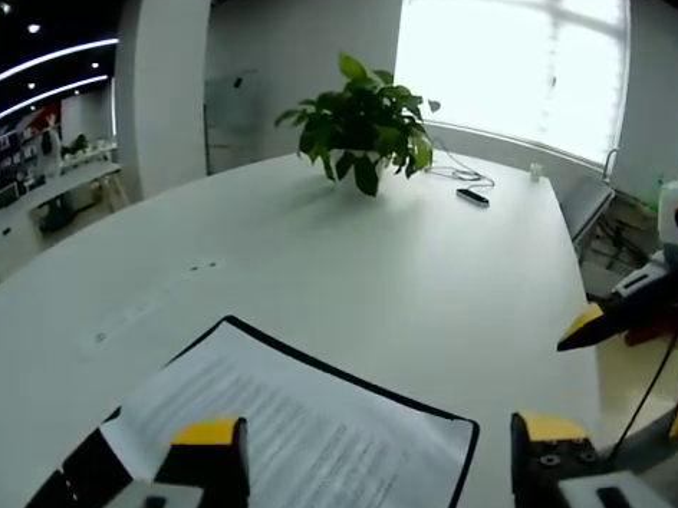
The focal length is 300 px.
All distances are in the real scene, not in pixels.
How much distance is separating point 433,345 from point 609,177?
2.124 metres

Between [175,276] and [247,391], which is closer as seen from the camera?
[247,391]

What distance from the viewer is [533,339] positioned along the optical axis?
12.81 inches

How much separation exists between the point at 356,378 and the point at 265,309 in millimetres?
159

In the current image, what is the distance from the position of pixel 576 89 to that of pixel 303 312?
7.771ft

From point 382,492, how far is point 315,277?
1.048 ft

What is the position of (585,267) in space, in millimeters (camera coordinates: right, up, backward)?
(1661, -54, -1557)

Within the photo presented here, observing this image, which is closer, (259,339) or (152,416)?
(152,416)

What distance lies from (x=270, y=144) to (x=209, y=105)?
1030 mm

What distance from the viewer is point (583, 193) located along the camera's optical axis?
75.2 cm

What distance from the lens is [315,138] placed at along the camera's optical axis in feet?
2.418

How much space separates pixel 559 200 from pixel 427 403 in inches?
86.93

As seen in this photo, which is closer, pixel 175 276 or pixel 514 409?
pixel 514 409

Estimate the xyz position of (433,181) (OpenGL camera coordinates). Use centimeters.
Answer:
(32.2, 25.9, -100.4)

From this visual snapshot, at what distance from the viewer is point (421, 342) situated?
1.090 ft

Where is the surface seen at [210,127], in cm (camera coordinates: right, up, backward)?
(-152.2, 148.3, -307.9)

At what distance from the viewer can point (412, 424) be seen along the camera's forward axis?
0.739ft

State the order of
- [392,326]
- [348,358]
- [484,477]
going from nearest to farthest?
[484,477]
[348,358]
[392,326]

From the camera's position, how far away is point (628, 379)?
3.026 ft

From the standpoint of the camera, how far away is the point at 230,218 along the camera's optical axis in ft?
2.164

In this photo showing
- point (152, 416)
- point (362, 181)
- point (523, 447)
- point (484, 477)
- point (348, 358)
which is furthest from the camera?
point (362, 181)

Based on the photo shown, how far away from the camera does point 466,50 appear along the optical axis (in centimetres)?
174.6

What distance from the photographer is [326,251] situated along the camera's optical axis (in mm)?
525
